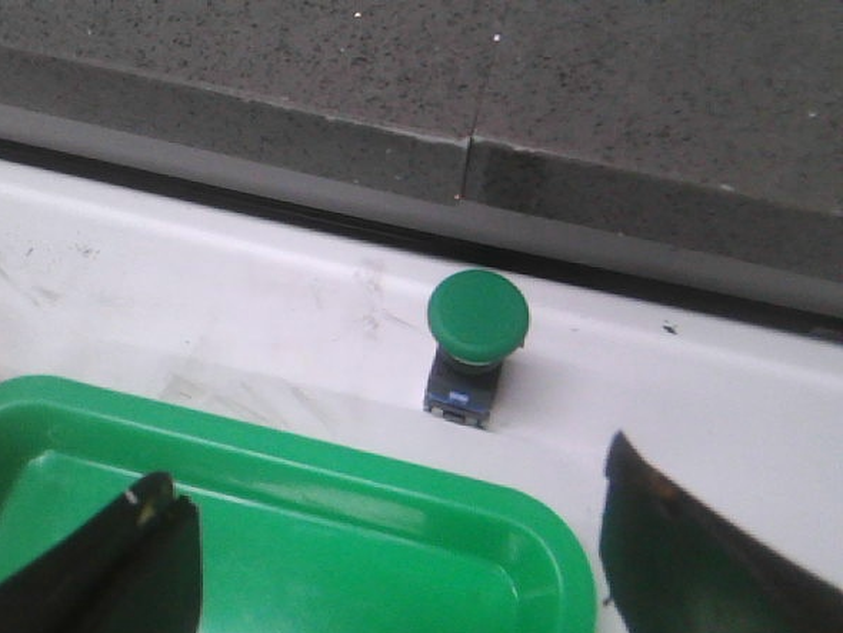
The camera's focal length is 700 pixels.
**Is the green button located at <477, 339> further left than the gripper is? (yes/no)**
no

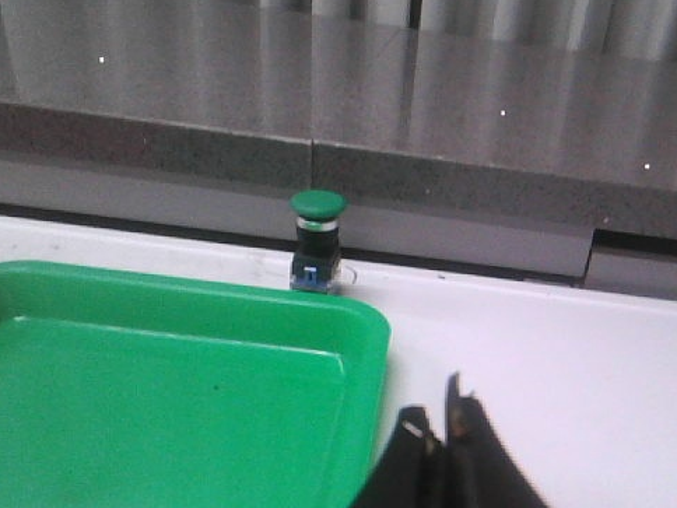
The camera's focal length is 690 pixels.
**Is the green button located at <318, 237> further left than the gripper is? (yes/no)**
yes

